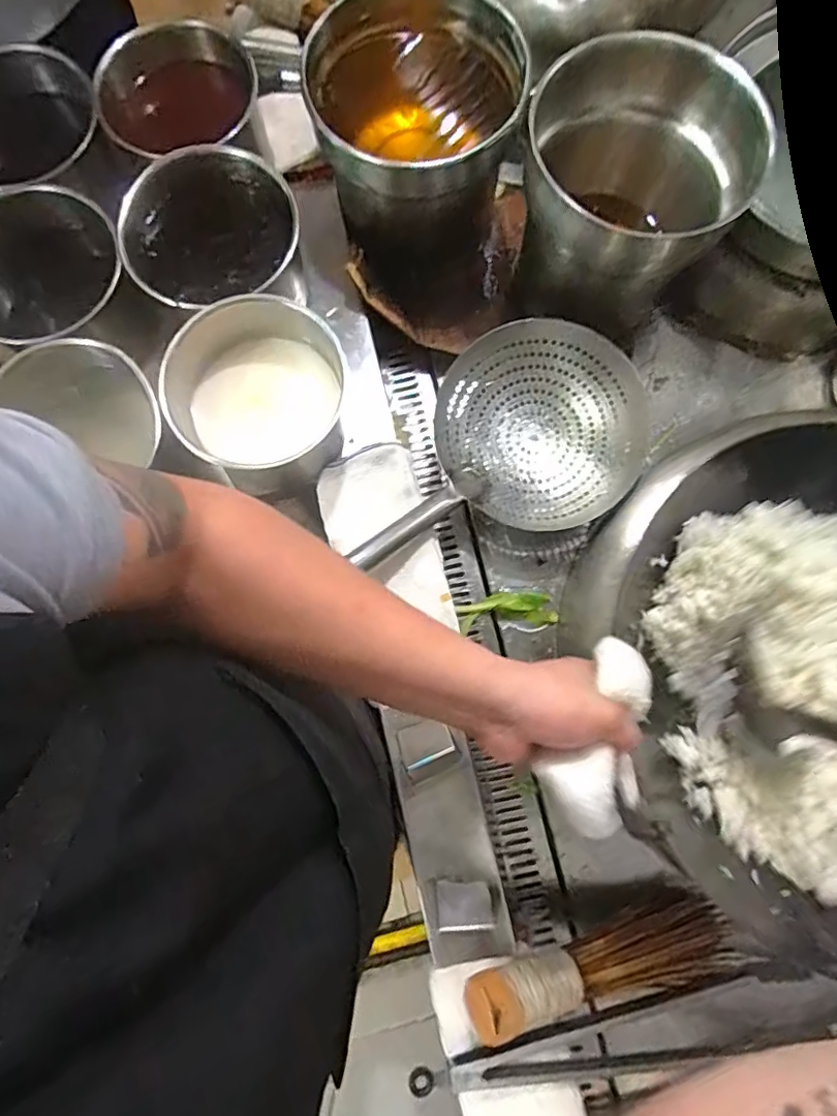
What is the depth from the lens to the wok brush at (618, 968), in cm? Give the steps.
Edges: (465, 1010), (728, 925)
Real span across the line of sight: about 27.2 cm
Span in the image = sqrt((728 - 465)^2 + (1010 - 925)^2) = 276 px
Focal length: about 580 px
Distance from the camera = focal length * real span / span in the image = 580 * 27.2 / 276 = 57.2 cm
